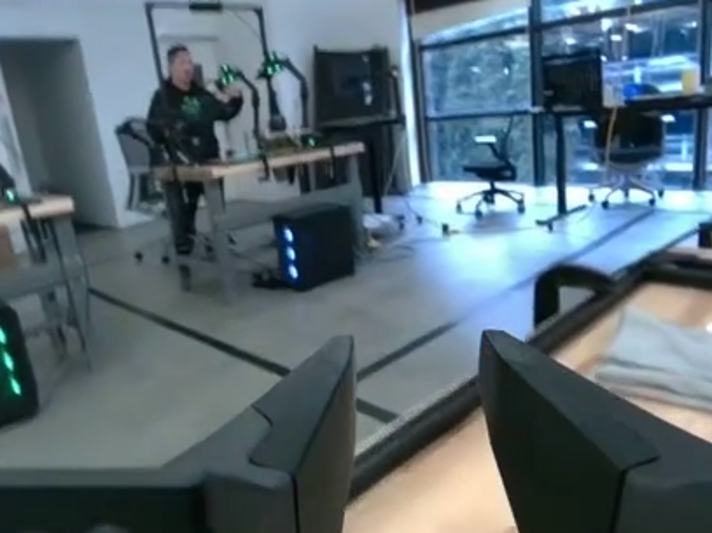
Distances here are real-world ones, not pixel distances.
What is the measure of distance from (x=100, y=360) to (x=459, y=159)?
3.900 m

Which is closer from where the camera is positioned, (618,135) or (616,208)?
(618,135)

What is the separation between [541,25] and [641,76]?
96.4 centimetres

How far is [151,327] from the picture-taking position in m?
3.369

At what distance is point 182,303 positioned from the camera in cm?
376.3

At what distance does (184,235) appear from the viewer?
12.917 ft

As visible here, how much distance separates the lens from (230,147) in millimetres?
3986

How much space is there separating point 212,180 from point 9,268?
1175 mm

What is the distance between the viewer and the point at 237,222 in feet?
11.732

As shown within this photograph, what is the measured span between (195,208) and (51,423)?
6.031ft

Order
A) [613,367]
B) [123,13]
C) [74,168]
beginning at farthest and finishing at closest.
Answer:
[74,168] → [123,13] → [613,367]

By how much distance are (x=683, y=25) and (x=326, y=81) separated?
8.924 ft

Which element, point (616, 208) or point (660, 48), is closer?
point (660, 48)

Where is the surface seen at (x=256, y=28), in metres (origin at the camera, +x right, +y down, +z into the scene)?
(-0.791, -1.891, 4.468)

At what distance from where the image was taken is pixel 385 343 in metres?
2.775

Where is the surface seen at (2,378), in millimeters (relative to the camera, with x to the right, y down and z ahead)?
(-1470, 465, 2358)

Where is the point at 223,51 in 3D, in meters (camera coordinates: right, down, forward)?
(-1.045, -1.693, 4.429)

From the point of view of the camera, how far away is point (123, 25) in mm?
4589

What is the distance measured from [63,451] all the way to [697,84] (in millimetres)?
4369

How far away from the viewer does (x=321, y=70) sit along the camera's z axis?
4.384m

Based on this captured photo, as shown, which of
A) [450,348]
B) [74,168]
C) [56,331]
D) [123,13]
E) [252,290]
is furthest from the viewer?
[74,168]

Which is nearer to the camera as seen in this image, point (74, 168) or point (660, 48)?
point (660, 48)

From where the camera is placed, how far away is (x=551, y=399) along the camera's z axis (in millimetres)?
75
